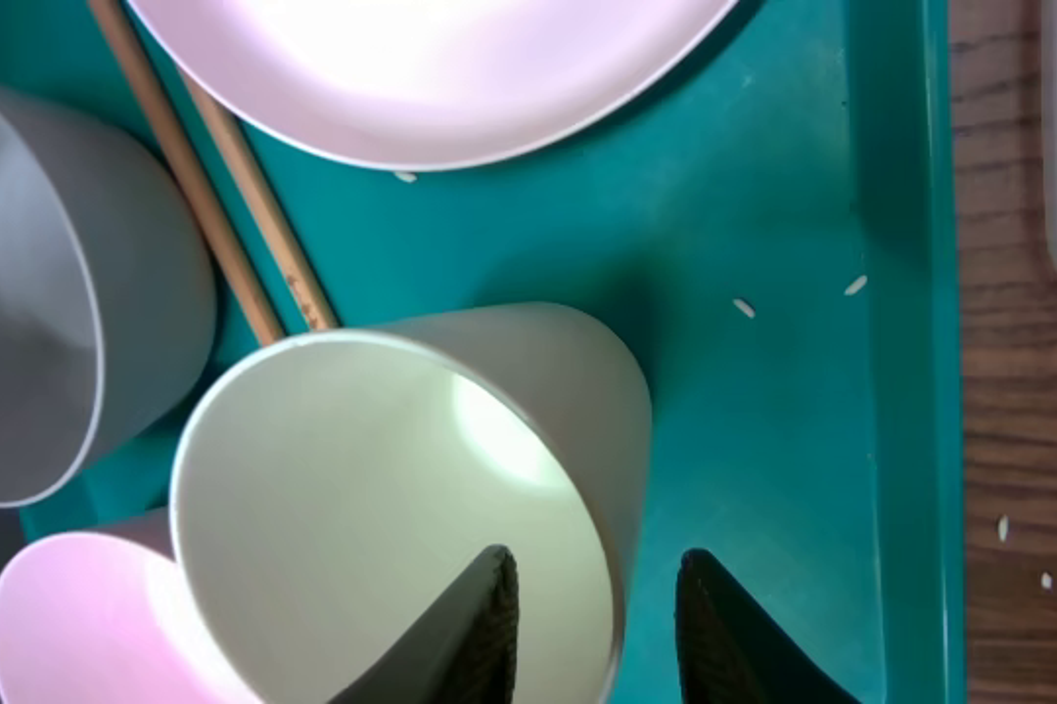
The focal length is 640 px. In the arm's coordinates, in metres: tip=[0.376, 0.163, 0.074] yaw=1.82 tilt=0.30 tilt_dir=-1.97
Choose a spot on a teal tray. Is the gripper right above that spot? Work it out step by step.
Teal tray: at (752, 188)
Where the gripper would land: (659, 427)
Gap right in the image ≈ 0.019 m
Gap up in the image ≈ 0.058 m
Image right, in the arm's axes = (cos(yaw), sin(yaw)) = (cos(1.82), sin(1.82)) = (-0.247, 0.969)
Image up, in the arm's axes = (-sin(yaw), cos(yaw)) = (-0.969, -0.247)
Move = gap right * image right + gap up * image up = 0.019 * (-0.247, 0.969) + 0.058 * (-0.969, -0.247) = (-0.061, 0.004) m
Target = tip + move = (0.376, 0.163) + (-0.061, 0.004) = (0.315, 0.167) m
Distance to move = sqrt((-0.061)^2 + 0.004^2) = 0.061 m
Lined up (within 0.02 m)? 0.061 >= 0.02, so no
